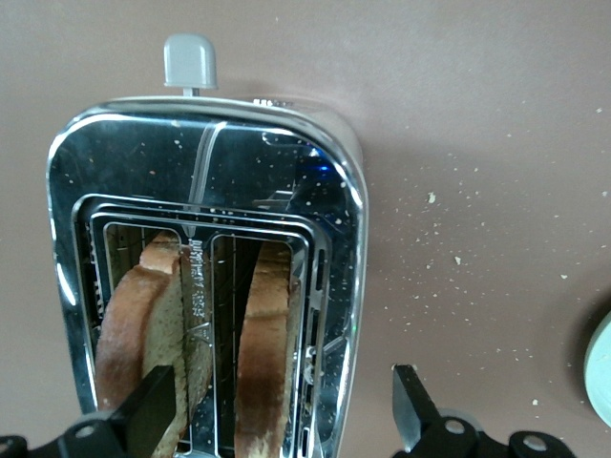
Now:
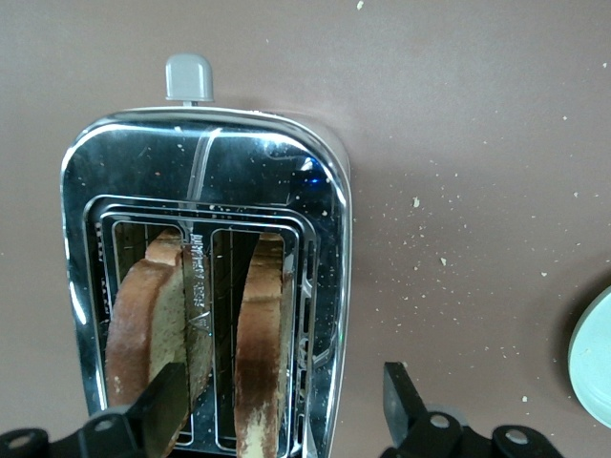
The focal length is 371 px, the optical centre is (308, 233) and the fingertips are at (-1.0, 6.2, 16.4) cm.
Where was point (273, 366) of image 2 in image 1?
[277, 393]
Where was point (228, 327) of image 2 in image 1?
[230, 333]
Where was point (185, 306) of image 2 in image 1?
[183, 315]
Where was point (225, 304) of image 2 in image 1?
[227, 311]
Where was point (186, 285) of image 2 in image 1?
[184, 293]
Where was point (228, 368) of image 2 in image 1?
[230, 376]
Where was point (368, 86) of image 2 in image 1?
[384, 71]
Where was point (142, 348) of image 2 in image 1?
[134, 368]
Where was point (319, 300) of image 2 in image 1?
[329, 314]
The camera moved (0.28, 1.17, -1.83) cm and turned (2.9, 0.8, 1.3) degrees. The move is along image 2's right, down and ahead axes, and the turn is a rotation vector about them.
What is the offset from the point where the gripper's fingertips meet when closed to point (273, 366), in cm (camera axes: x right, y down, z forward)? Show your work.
Match in image 1: (277, 393)
Lens distortion: small
With the camera's turn undone = (277, 393) rotated by (-2.9, -0.8, -1.3) degrees = (275, 417)
Disparity in y = 417 − 366 = 51 px
Pixels from centre = 417 − 233 = 184 px
Depth = (focal length × move down − pixels from centre × move ahead) ÷ disparity = (371 × 1.17 − 184 × (-1.83)) ÷ 51 = (434.07 − (-336.72)) ÷ 51 = 770.79 ÷ 51 = 15.1 cm
Right of the camera = (x − centre x) × depth ÷ focal length = (273 − 308) × 15.1 ÷ 371 = -1.4 cm
Down from the camera = (y − centre y) × depth ÷ focal length = (366 − 233) × 15.1 ÷ 371 = 5.4 cm
Offset = (right, down, depth) − fingertips = (-1.4, 5.4, 15.1) − (-1.0, 6.2, 16.4) = (-0.4, -0.8, -1.3) cm
Between the fingers? yes
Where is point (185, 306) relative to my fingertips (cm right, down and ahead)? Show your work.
Match in image 1: (183, 315)
Lens distortion: small
With the camera's turn undone = (183, 315) rotated by (-2.9, -0.8, -1.3) degrees = (178, 338)
Disparity in y = 338 − 306 = 32 px
Pixels from centre = 338 − 233 = 105 px
Depth = (focal length × move down − pixels from centre × move ahead) ÷ disparity = (371 × 1.17 − 105 × (-1.83)) ÷ 32 = (434.07 − (-192.15)) ÷ 32 = 626.22 ÷ 32 = 19.6 cm
Right of the camera = (x − centre x) × depth ÷ focal length = (185 − 308) × 19.6 ÷ 371 = -6.5 cm
Down from the camera = (y − centre y) × depth ÷ focal length = (306 − 233) × 19.6 ÷ 371 = 3.9 cm
Offset = (right, down, depth) − fingertips = (-6.5, 3.9, 19.6) − (-1.0, 6.2, 16.4) = (-5.5, -2.3, 3.2) cm
Between the fingers? no
